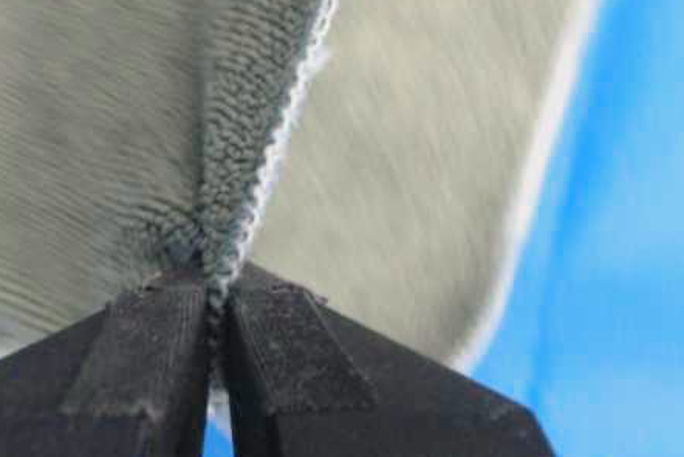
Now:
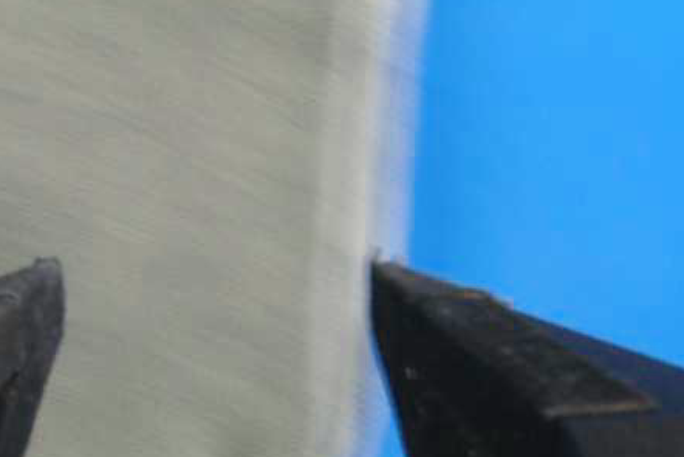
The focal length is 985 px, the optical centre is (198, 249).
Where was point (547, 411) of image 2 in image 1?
on the gripper
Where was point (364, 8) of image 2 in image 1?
out of view
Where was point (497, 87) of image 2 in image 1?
out of view
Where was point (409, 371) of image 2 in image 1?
on the gripper
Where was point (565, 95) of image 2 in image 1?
out of view
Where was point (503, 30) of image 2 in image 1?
out of view
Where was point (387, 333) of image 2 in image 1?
on the gripper
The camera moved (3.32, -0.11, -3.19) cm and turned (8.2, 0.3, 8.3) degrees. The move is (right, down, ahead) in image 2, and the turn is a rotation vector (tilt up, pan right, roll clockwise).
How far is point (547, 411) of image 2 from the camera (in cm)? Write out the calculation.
In image 1: it moves with the camera, so can't triangulate
Depth by eye: about 8.9 cm
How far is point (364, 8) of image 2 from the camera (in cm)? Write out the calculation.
In image 1: out of view, so can't triangulate
Depth by eye: about 26.2 cm
